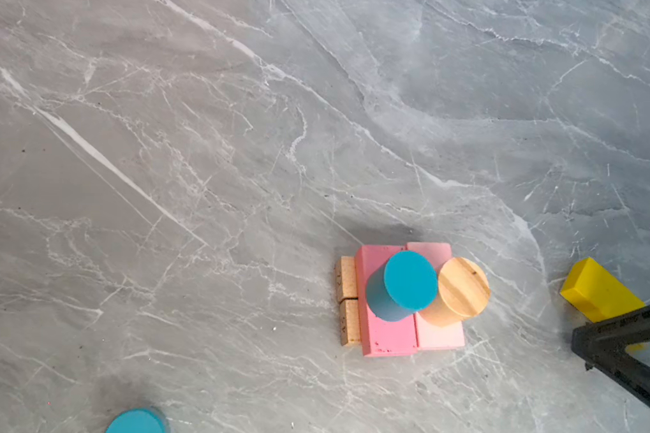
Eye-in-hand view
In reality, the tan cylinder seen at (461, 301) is 26 millimeters wide.
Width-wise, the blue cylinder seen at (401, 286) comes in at 39 millimeters.
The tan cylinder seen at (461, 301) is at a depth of 224 millimeters.
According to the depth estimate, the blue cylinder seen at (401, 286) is 220 millimeters from the camera.
